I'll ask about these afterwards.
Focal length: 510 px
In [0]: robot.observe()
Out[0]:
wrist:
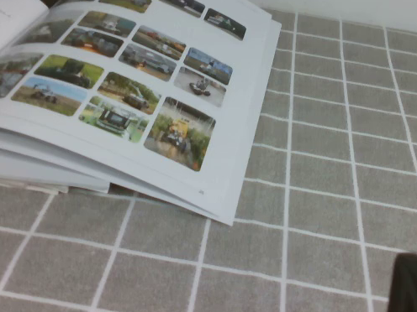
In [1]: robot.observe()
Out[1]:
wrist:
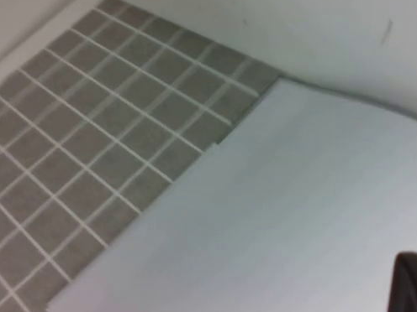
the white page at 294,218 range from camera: 37 cm
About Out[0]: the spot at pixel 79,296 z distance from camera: 27 cm
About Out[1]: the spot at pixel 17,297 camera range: 41 cm
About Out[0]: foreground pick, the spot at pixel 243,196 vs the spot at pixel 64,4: the spot at pixel 243,196
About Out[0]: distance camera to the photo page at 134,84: 37 cm
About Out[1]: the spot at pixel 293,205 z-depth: 37 cm
